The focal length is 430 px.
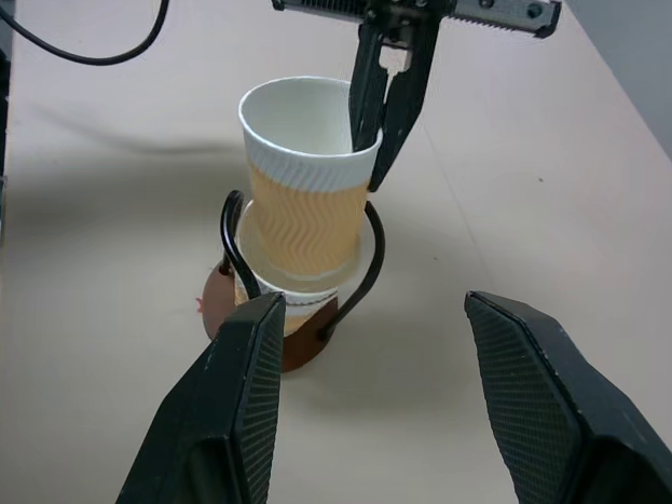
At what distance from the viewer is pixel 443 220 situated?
1.397 ft

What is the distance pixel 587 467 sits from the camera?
61 millimetres

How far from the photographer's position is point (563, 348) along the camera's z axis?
0.239 feet

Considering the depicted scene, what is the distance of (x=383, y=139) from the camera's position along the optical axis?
190mm

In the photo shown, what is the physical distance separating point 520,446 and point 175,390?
61mm

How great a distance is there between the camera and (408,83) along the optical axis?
0.18 m

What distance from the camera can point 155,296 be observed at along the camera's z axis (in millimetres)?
313

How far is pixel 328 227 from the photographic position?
0.20 meters

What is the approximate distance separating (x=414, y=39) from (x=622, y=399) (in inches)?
6.58

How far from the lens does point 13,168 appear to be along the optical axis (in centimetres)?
32.8

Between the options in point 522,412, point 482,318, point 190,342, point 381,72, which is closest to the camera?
point 522,412

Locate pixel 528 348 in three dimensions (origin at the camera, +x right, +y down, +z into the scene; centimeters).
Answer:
(3.3, 1.7, 7.4)

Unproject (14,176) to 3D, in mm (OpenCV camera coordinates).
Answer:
(-250, -59, 326)

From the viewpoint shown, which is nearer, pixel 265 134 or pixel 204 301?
pixel 265 134

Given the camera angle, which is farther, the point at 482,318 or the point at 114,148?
the point at 114,148

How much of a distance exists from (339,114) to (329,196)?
5.1 cm

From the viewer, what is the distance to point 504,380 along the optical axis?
0.08 meters

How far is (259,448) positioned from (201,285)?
0.891 ft

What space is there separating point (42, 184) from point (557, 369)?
38.0 cm

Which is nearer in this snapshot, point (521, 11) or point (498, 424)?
point (498, 424)

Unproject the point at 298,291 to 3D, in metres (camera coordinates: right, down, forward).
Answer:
(-0.020, 0.021, 0.229)

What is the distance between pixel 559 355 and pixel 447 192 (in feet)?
1.28

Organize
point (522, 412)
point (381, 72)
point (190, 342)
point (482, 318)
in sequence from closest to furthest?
point (522, 412) → point (482, 318) → point (381, 72) → point (190, 342)
